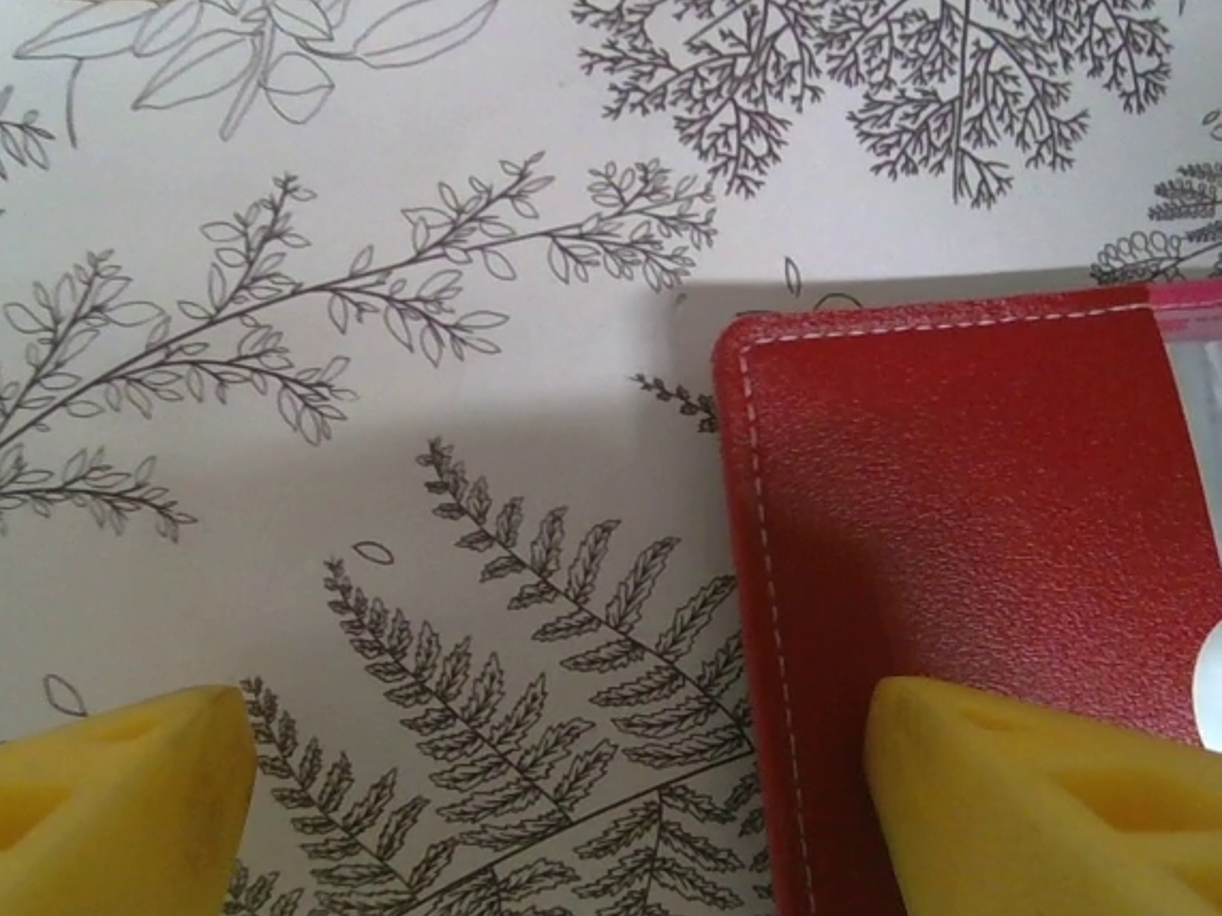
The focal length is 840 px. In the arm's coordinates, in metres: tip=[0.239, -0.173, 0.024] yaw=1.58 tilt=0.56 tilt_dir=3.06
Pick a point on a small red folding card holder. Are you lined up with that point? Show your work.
Small red folding card holder: pixel (968, 504)
Where the gripper would land: (554, 695)
Offset right in the picture ≈ 0.050 m
Offset up in the picture ≈ 0.024 m
Picture right, in the arm's axes = (cos(yaw), sin(yaw)) = (cos(1.58), sin(1.58)) = (-0.009, 1.000)
Picture up, in the arm's axes = (-sin(yaw), cos(yaw)) = (-1.000, -0.009)
Move = offset right × picture right + offset up × picture up = 0.050 × (-0.009, 1.000) + 0.024 × (-1.000, -0.009) = (-0.024, 0.050) m
New position = tip + move = (0.239, -0.173) + (-0.024, 0.050) = (0.215, -0.123) m
Distance to move = √((-0.024)² + 0.050²) = 0.055 m
Lined up (within 0.02 m)? 0.055 ≥ 0.02, so no
